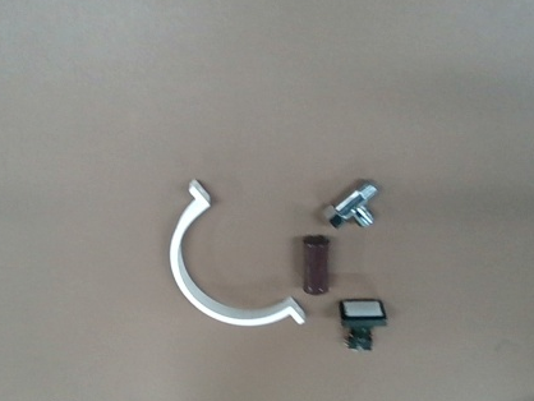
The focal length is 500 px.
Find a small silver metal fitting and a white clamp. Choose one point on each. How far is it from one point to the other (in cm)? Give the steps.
Small silver metal fitting: pixel (351, 208), depth ≈ 51.9 cm
White clamp: pixel (235, 317), depth ≈ 57.6 cm
Gap in the image plane ≈ 17.4 cm
Depth gap = 57.6 - 51.9 = 5.7 cm
Straight-line distance = √(gap in the image plane² + depth gap²) = √(17.4² + 5.7²) = 18.3 cm
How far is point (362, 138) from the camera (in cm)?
50.7
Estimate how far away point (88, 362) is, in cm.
62.7
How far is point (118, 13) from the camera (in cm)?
47.0
